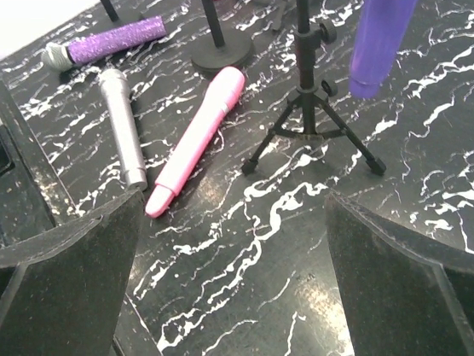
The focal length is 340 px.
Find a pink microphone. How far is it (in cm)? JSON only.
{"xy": [197, 138], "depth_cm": 43.3}
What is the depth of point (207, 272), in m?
0.356
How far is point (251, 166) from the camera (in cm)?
41.2
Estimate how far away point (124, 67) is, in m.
0.614
